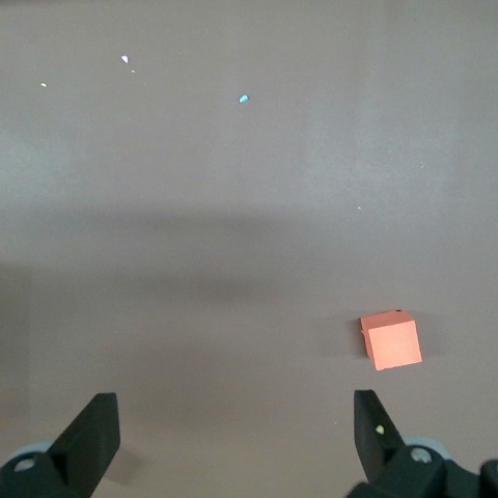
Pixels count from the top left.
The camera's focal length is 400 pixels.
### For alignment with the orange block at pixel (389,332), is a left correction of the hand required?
nope

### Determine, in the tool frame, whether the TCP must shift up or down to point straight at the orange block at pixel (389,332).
Go down.

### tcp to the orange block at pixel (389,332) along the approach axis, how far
354 mm or so.

